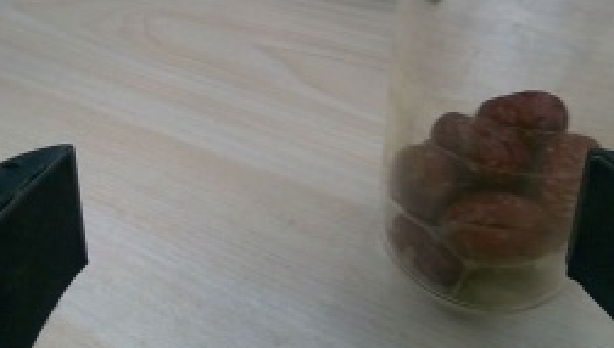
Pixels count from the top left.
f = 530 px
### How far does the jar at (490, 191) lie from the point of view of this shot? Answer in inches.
5.0 inches

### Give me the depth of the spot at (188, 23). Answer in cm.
27.3 centimeters

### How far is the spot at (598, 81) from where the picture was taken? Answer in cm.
10.0 centimeters

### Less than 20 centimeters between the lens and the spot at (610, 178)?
Yep

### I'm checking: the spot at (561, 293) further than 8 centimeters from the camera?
Yep

